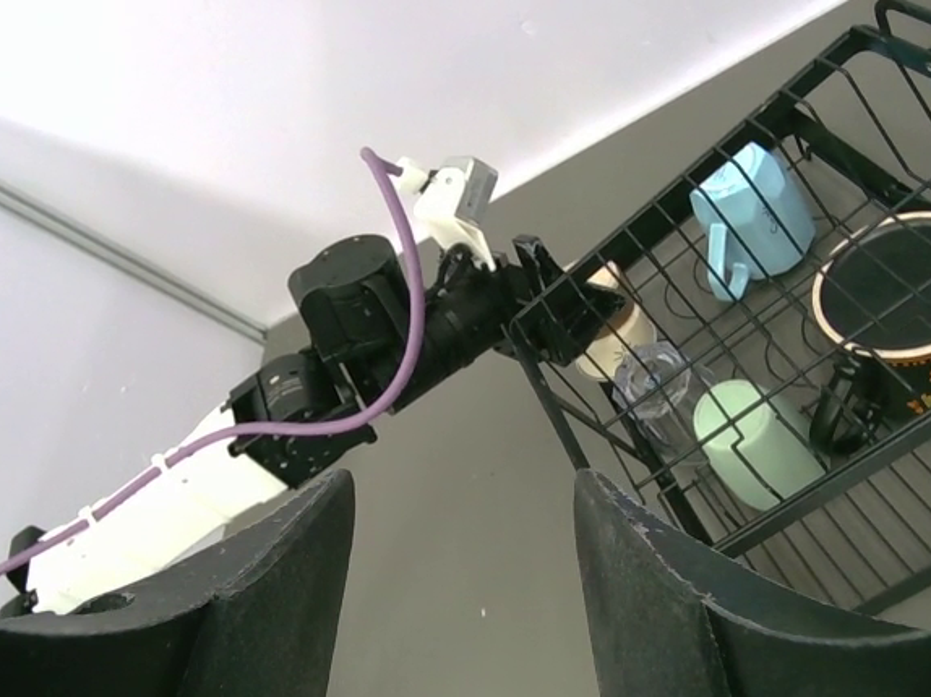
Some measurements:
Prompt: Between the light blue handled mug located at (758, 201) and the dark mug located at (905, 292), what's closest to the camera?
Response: dark mug

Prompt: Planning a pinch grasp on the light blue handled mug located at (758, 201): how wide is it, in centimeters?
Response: 8.1

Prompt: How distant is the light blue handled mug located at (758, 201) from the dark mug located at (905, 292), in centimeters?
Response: 16.1

